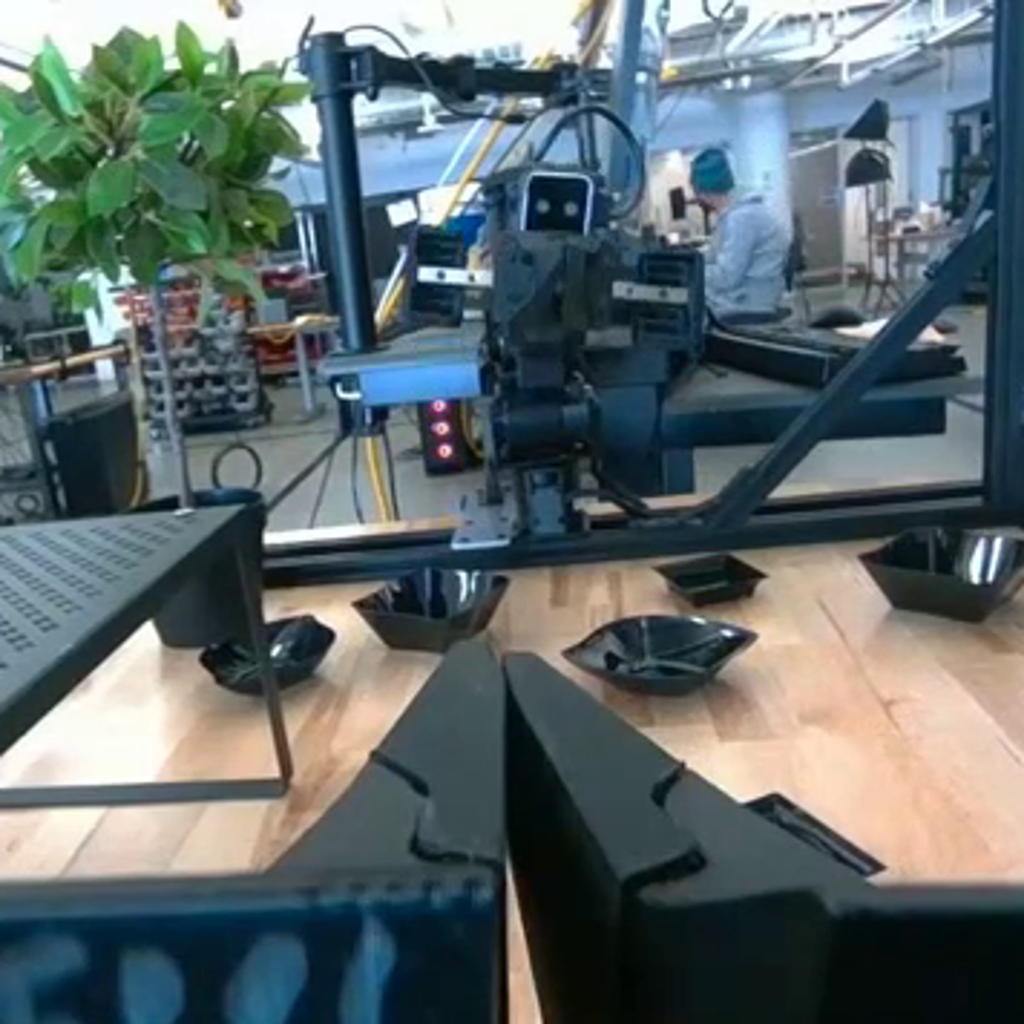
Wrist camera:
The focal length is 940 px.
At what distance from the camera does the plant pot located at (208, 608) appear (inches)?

28.3 in.

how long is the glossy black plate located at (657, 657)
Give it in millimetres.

112 mm.

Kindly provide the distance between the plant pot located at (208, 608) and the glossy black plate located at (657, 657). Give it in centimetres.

33.7 cm.

